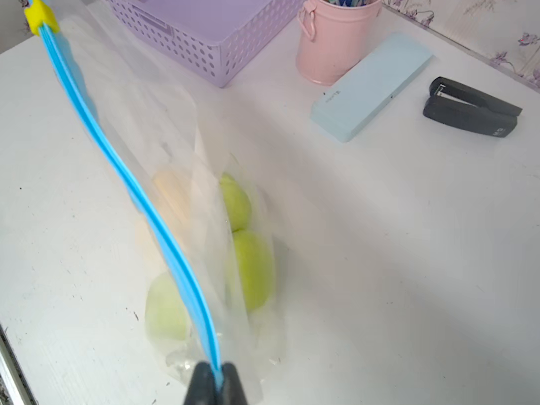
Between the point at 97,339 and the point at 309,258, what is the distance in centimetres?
24.2

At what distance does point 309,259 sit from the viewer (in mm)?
392

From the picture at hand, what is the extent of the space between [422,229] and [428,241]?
14 millimetres

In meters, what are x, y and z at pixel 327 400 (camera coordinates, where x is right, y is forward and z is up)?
(0.050, 0.332, -0.170)

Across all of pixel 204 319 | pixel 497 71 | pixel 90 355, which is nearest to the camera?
pixel 204 319

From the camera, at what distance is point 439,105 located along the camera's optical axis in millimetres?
486

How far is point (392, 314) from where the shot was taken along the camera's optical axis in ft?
1.233

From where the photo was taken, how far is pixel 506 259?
41.9cm

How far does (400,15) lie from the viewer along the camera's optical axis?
1.967 feet

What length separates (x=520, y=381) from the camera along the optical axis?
363 mm

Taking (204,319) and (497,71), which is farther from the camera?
(497,71)

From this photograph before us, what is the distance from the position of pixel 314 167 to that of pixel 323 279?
0.444 ft

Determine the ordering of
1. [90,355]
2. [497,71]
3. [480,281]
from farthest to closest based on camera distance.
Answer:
1. [497,71]
2. [480,281]
3. [90,355]

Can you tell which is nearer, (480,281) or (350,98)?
(480,281)

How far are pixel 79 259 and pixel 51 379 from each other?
0.116 meters

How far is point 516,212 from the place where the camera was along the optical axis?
17.59 inches

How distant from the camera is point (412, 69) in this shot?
509mm

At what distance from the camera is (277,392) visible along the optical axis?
32.9cm

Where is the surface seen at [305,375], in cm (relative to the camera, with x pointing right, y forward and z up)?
(3.1, 33.9, -15.4)

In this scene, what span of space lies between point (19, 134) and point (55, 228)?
0.539 ft

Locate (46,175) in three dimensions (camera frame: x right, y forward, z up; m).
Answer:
(-0.298, 0.402, 0.034)

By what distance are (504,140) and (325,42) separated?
259 millimetres
